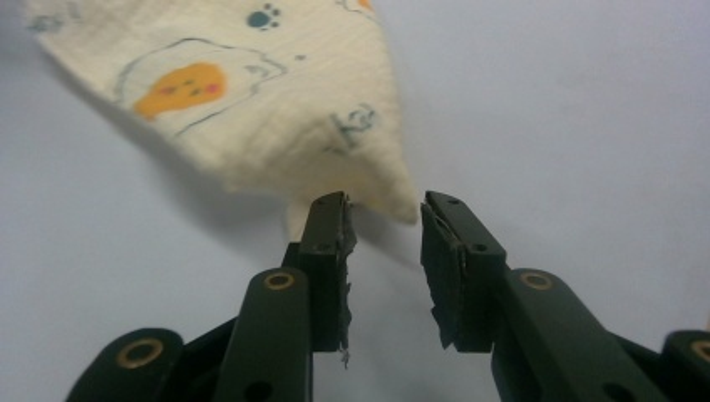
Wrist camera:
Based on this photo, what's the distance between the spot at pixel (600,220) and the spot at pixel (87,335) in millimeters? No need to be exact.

Approx. 189 mm.

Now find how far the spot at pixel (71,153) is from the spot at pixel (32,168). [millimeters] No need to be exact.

Approx. 17 mm.

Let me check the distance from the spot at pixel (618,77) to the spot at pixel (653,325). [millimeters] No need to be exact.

Approx. 109 mm.

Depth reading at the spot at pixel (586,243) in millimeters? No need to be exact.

Approx. 129 mm.

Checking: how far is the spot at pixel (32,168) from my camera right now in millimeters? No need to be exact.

Approx. 163 mm.

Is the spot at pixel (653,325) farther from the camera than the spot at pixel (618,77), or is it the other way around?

The spot at pixel (618,77).

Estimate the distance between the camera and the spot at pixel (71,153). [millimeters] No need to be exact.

Approx. 165 mm.

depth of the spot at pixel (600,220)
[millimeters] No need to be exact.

Approx. 133 mm.

